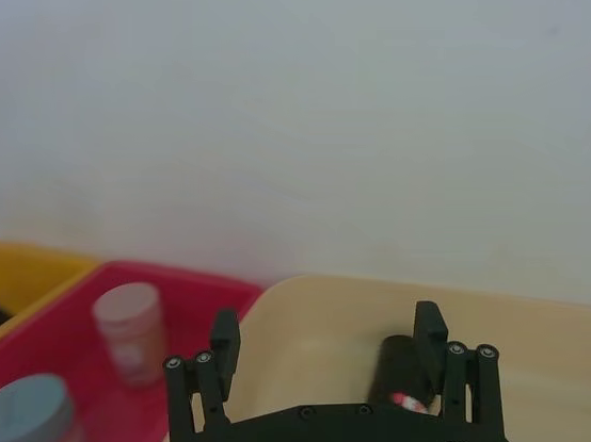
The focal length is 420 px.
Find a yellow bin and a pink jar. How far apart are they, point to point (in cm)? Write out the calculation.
Yellow bin: at (20, 275), depth ~ 46.3 cm
Pink jar: at (127, 312), depth ~ 33.4 cm
Offset across the image ~ 17.7 cm
Depth offset = 46.3 - 33.4 = 12.9 cm
Straight-line distance = sqrt(offset across the image**2 + depth offset**2) = sqrt(17.7**2 + 12.9**2) = 21.9 cm
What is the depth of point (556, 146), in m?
0.282
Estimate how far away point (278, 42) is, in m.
0.302
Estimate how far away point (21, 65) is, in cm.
36.9
